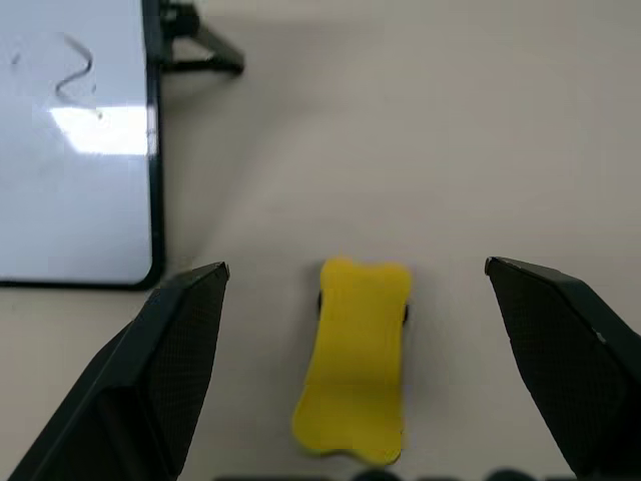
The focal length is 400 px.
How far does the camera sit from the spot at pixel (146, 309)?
70 millimeters
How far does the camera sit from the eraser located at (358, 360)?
153 millimeters
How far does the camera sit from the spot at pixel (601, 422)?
64 millimeters
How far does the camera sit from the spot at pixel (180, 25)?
164 millimeters
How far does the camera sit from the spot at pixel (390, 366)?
152 millimeters
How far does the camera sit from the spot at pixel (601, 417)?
64 millimeters
